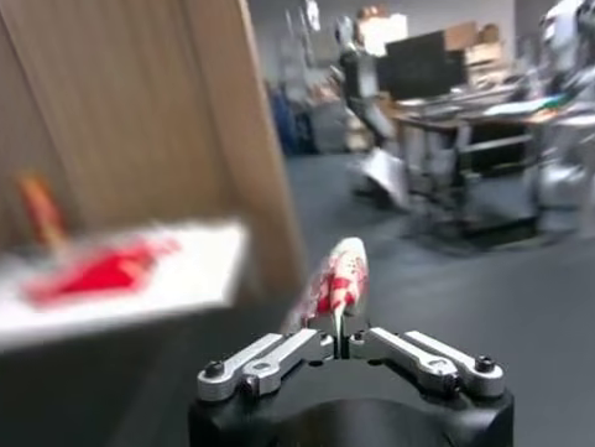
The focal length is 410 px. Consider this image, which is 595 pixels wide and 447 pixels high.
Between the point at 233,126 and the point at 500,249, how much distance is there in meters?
1.794

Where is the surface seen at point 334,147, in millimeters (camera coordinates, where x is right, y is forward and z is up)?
(591, 6363, 1179)

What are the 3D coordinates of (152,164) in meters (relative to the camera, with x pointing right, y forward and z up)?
(-0.486, 1.400, 0.200)

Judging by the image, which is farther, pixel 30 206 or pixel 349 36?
pixel 349 36

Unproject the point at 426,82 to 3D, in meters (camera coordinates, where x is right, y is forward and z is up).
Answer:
(0.688, 2.129, 0.751)

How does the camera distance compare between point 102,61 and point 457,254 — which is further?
point 457,254

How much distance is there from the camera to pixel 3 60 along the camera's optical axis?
1.267 m

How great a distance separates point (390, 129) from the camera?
151.82 inches

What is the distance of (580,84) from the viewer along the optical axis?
226.8 cm

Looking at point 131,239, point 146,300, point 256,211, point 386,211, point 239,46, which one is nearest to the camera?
point 146,300

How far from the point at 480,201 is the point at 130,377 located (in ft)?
10.243

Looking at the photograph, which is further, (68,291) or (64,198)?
(64,198)

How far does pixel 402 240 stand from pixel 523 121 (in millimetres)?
1204

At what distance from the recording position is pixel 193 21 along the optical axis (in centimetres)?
120.6

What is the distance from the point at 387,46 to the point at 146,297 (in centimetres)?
194.4

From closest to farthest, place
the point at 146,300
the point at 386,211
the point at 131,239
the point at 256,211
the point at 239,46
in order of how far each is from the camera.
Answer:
the point at 146,300
the point at 239,46
the point at 131,239
the point at 256,211
the point at 386,211

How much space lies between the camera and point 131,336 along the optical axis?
640 mm

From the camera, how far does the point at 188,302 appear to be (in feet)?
2.350

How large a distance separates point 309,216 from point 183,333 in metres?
3.073

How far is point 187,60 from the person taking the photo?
4.299ft

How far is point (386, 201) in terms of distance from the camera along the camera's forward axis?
3598 millimetres

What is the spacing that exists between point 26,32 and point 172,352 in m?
1.121

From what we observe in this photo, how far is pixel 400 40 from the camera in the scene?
213.8 cm
